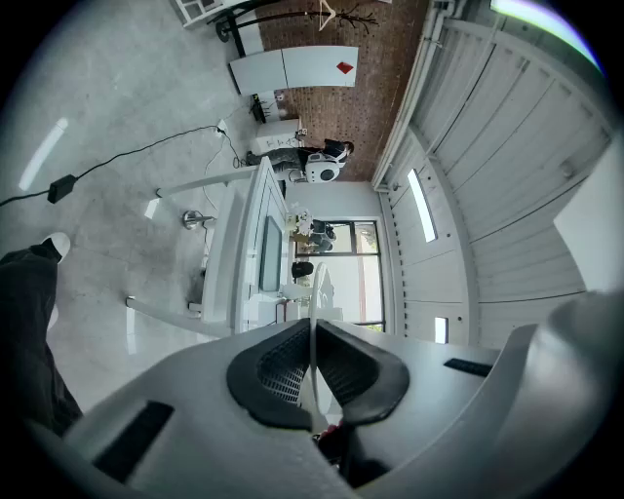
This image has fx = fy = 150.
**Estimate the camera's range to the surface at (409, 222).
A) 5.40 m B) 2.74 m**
B)

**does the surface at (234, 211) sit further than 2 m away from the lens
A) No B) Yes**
A)

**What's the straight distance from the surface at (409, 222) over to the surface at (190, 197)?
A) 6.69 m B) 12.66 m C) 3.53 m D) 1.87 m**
C)

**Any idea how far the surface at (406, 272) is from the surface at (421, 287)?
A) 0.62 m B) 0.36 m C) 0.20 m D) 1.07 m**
A)

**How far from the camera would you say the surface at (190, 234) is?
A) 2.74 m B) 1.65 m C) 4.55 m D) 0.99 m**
D)

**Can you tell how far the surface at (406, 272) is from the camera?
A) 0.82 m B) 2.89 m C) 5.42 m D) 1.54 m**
B)

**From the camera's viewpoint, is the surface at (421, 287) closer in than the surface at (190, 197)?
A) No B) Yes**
A)

